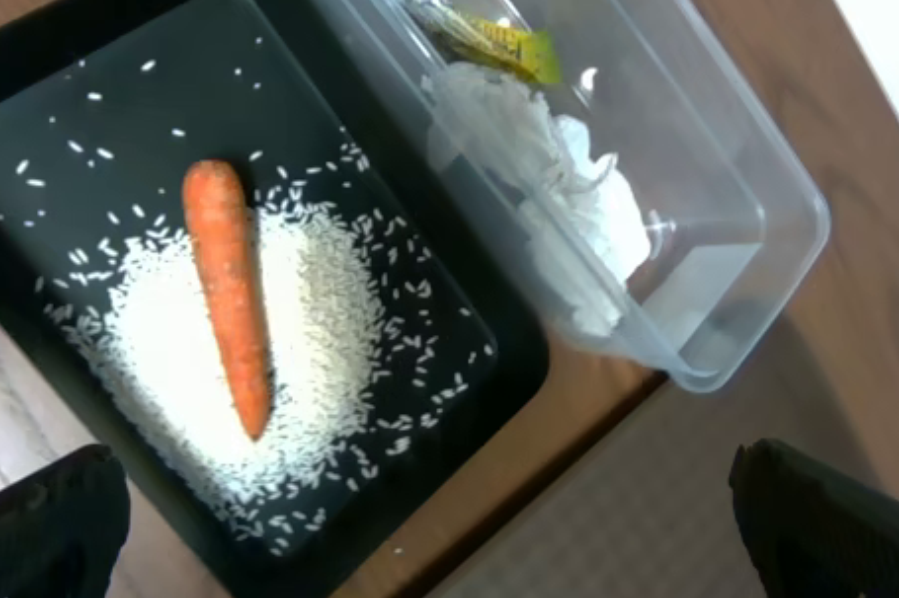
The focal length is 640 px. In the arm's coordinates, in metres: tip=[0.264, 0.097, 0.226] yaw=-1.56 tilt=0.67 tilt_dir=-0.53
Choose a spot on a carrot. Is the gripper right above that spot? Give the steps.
Carrot: at (216, 222)
Spot straight below the gripper: (242, 369)
Error right in the image ≈ -0.015 m
Error up in the image ≈ 0.066 m
Image right, in the arm's axes = (cos(yaw), sin(yaw)) = (cos(-1.56), sin(-1.56)) = (0.011, -1.000)
Image up, in the arm's axes = (-sin(yaw), cos(yaw)) = (1.000, 0.011)
Move = error right × image right + error up × image up = -0.015 × (0.011, -1.000) + 0.066 × (1.000, 0.011) = (0.066, 0.016) m
New position = tip + move = (0.264, 0.097) + (0.066, 0.016) = (0.330, 0.113) m
Distance to move = √(0.066² + 0.016²) = 0.068 m
Lined up (within 0.02 m)? 0.068 ≥ 0.02, so no
